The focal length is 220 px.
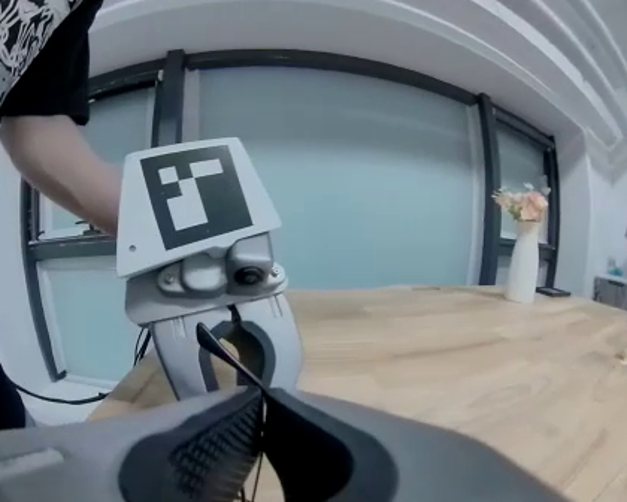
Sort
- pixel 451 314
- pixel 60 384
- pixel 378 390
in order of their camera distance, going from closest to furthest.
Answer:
pixel 378 390
pixel 451 314
pixel 60 384

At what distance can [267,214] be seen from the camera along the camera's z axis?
13.2cm

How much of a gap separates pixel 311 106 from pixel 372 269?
86.8 cm

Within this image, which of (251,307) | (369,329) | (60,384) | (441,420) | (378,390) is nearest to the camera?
(251,307)

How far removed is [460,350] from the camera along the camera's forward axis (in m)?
0.312

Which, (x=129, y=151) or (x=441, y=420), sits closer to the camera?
(x=441, y=420)

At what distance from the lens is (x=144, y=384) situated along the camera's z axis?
0.573 ft

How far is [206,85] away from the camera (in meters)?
0.940

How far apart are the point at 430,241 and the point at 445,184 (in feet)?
1.110

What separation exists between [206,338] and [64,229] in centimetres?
148.3

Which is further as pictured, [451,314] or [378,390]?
[451,314]

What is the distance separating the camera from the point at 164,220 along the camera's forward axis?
102 millimetres

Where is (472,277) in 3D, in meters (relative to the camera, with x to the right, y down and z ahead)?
(1.008, 0.137, 1.337)

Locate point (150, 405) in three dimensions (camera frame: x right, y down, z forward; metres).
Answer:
(-0.148, 0.145, 0.145)

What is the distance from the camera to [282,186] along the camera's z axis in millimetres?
1053

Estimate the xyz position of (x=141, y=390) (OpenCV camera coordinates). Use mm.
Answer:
(-175, 145, 163)

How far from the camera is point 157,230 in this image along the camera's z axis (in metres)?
0.098

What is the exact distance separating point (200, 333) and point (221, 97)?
122.9 cm

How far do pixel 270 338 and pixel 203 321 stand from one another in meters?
0.045

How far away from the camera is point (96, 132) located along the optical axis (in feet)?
2.678

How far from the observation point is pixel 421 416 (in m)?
0.176

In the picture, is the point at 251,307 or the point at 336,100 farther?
the point at 336,100

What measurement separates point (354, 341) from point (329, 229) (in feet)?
2.663
